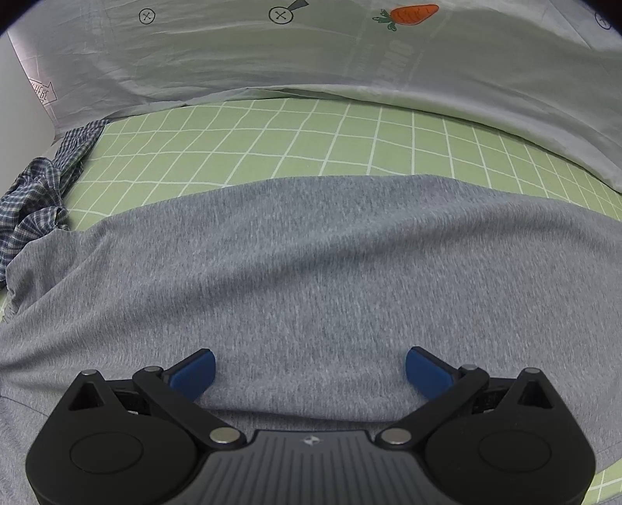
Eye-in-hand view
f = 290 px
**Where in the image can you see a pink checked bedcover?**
I don't see a pink checked bedcover.

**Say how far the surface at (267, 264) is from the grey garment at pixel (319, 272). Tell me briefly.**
The distance is about 3 centimetres.

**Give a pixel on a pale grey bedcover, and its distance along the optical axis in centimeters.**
(350, 58), 26 centimetres

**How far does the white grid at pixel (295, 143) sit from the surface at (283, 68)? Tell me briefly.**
Close to 14 centimetres.

